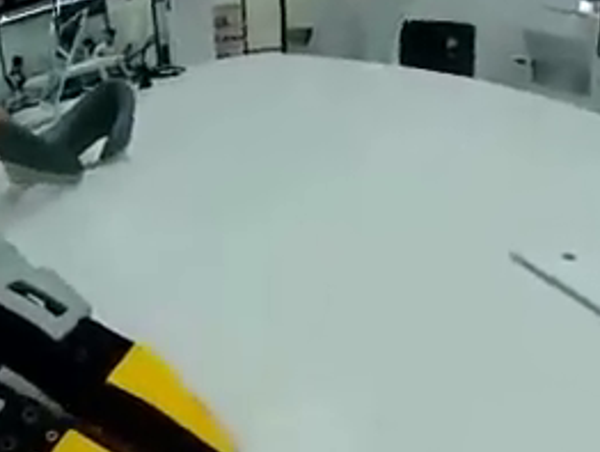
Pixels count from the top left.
Identify the one closer to the camera: the spot at (312, 359) or the spot at (67, 297). For the spot at (312, 359) versus the spot at (67, 297), closer to the camera is the spot at (67, 297).
Who's closer to the camera, the spot at (150, 283) or the spot at (401, 333)? The nearer to the camera, of the spot at (150, 283) and the spot at (401, 333), is the spot at (401, 333).
Estimate the real-world distance between the spot at (67, 297) and the spot at (150, 283). Round it. The direct distance between the spot at (67, 297) and the spot at (150, 283) works out to 11 centimeters.
Do you think the spot at (143, 304) or the spot at (470, 30) is closer to the camera? Of the spot at (143, 304) and the spot at (470, 30), the one in front from the camera's view is the spot at (143, 304).
Range to the spot at (511, 382)? Round it. The spot at (511, 382) is at a depth of 17 centimeters.
What's the length of the vector from the spot at (470, 30) to the spot at (143, 304)? Round it. The distance from the spot at (470, 30) to the spot at (143, 304) is 261 centimeters.
Between the spot at (312, 359) and the spot at (511, 382), what's the distance? Round it. The spot at (312, 359) and the spot at (511, 382) sit about 8 centimeters from each other.
